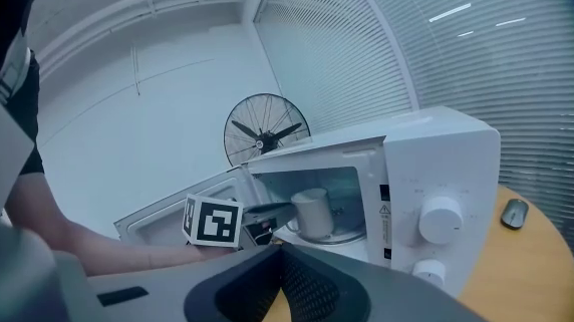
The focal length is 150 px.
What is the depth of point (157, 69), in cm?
116.0
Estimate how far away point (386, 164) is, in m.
0.120
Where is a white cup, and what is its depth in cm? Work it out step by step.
Position in the image: (312, 203)
Edge pixels: (297, 218), (330, 209)
Span in pixels = √((330 - 297)² + (218 - 209)²) = 34 px
Physical span ≈ 7.0 cm
Depth = focal length × physical span / span in pixels = 150 × 7.0 / 34 = 30.9 cm
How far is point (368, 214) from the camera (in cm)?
18.7
